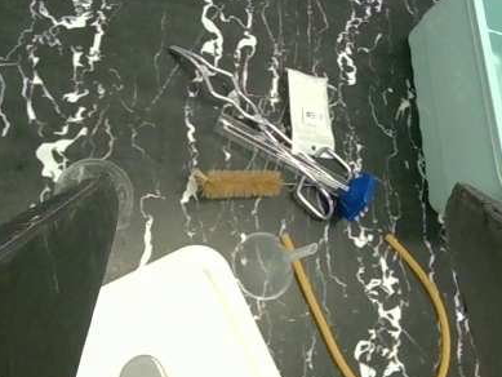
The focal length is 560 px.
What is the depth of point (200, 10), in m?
0.604
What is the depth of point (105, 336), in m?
0.438
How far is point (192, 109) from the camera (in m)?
0.559
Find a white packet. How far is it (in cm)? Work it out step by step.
Pixel: (309, 92)
Edges: (306, 73), (314, 154)
Size in pixels = sqrt((314 - 306)^2 + (154 - 73)^2) = 81 px
Actual size ≈ 9.4 cm
Depth = focal length * actual size / size in pixels = 560 * 9.4 / 81 = 65.0 cm
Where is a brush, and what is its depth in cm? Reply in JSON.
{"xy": [221, 182], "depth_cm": 51.9}
